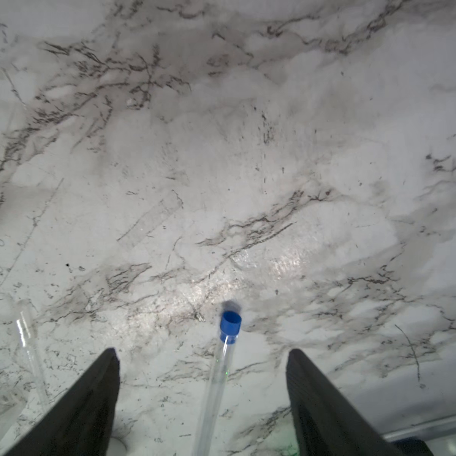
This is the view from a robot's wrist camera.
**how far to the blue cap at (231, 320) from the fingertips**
about 10.3 centimetres

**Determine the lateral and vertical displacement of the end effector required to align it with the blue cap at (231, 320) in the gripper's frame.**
right 2.2 centimetres and down 6.3 centimetres

